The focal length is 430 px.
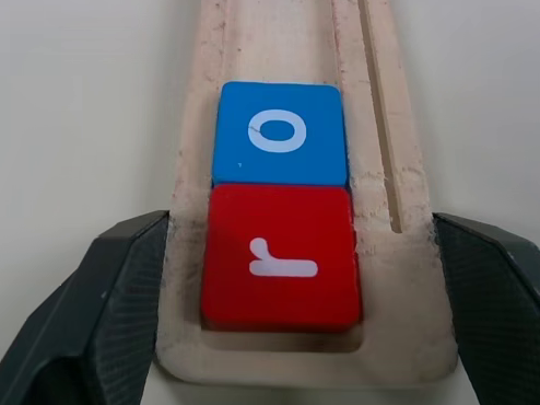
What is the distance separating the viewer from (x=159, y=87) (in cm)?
13.2

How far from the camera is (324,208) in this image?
0.10 m

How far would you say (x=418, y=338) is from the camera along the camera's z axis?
0.282 feet

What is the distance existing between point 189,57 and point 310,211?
0.246ft

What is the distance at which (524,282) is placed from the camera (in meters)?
0.07

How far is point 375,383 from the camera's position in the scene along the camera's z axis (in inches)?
3.28

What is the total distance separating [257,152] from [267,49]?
0.137 ft

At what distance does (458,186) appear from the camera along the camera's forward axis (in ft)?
0.39

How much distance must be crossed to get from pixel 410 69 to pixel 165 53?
79 mm

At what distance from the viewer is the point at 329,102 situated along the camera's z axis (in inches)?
4.35

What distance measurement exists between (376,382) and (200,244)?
0.05m

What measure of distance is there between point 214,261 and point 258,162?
0.03m

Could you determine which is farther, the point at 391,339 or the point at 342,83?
the point at 342,83

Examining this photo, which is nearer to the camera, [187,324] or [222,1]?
[187,324]

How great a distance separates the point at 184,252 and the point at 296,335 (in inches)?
1.20

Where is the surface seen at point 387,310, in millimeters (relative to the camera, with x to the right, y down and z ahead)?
(24, 23, 89)

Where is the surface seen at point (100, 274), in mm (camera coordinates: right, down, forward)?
(-27, 11, 67)

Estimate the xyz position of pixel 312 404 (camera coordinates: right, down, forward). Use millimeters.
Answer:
(9, 44, 93)

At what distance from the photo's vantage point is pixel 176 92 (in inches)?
5.20

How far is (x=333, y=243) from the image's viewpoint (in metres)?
0.09

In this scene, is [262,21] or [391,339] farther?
[262,21]
